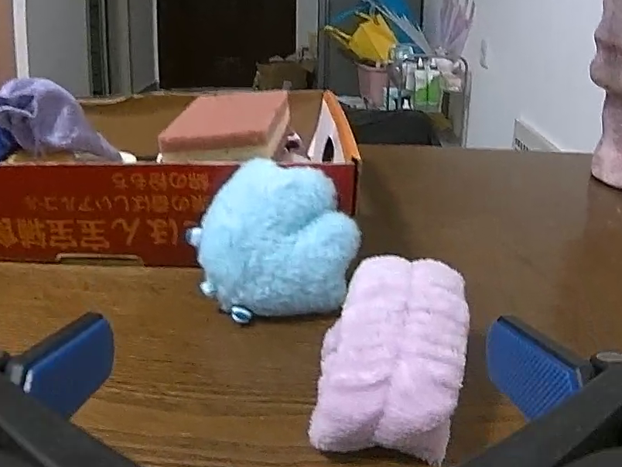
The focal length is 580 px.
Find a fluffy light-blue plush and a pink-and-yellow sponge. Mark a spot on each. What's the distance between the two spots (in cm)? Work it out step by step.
Fluffy light-blue plush: pixel (273, 245), depth ≈ 30.0 cm
Pink-and-yellow sponge: pixel (223, 125), depth ≈ 36.9 cm
Gap in the image plane ≈ 7.8 cm
Depth gap = 36.9 - 30.0 = 6.9 cm
Straight-line distance = √(gap in the image plane² + depth gap²) = √(7.8² + 6.9²) = 10.4 cm
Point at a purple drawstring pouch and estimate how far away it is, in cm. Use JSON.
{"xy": [35, 112], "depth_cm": 35.8}
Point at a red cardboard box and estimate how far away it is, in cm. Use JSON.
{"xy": [7, 230], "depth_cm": 34.5}
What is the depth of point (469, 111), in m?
1.99
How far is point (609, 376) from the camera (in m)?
0.08
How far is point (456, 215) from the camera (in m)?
0.45
